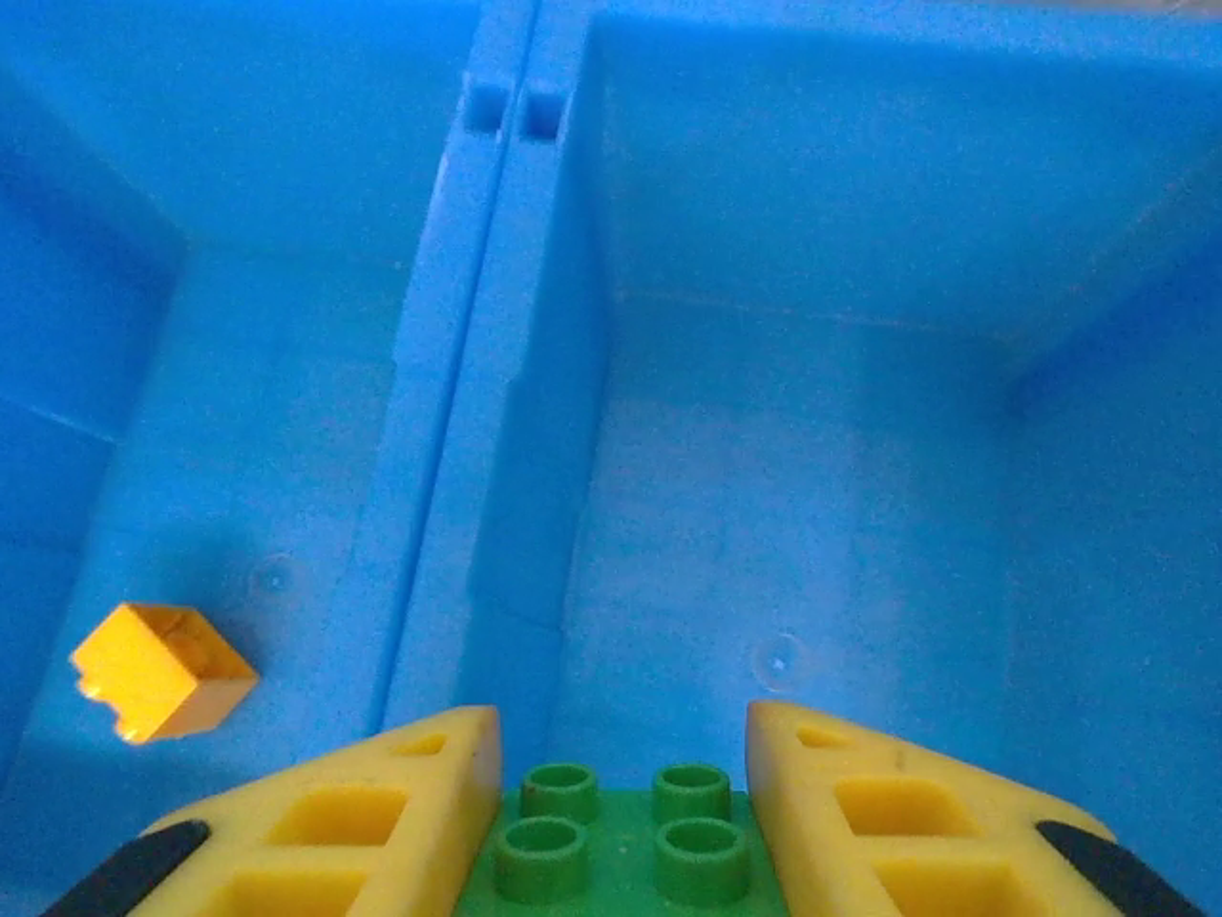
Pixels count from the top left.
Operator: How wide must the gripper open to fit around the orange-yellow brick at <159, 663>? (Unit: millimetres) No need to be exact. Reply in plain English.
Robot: Looks like 41mm.
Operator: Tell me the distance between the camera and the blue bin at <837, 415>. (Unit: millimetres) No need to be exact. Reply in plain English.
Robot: 231mm from the camera.
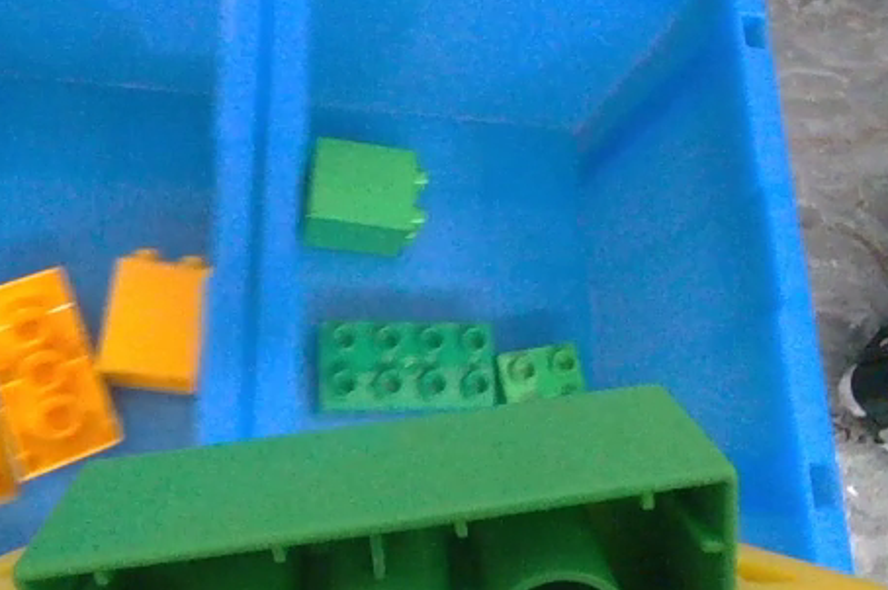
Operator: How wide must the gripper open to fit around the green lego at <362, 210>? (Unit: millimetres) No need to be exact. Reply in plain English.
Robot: Looks like 38mm.
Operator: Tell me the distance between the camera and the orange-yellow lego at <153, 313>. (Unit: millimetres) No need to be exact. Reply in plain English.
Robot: 253mm from the camera.
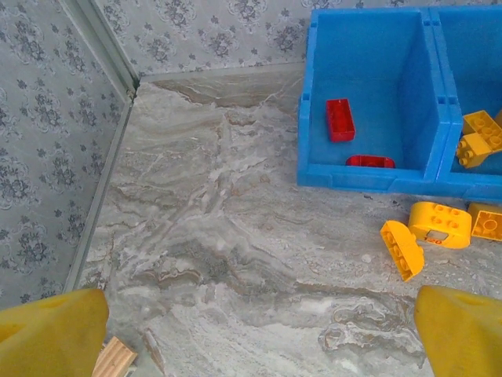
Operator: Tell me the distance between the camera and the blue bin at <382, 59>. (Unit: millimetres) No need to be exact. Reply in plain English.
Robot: 461mm from the camera.
